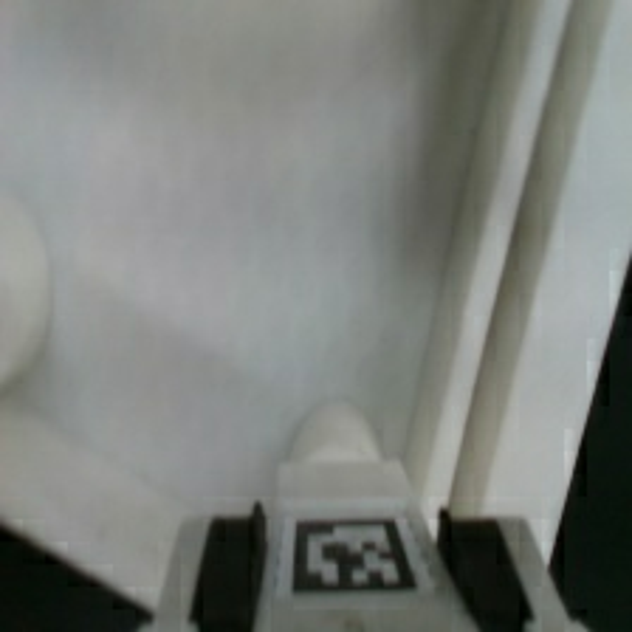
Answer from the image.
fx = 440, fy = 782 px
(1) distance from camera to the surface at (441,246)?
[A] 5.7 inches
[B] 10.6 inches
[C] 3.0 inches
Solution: [A] 5.7 inches
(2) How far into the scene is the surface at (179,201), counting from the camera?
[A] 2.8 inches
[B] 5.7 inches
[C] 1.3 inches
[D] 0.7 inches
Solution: [B] 5.7 inches
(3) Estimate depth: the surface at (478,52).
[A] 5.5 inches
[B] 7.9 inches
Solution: [A] 5.5 inches
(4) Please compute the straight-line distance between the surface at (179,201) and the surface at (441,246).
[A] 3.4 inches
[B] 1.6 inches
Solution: [A] 3.4 inches
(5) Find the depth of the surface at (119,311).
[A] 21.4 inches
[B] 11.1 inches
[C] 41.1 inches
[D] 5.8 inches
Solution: [D] 5.8 inches
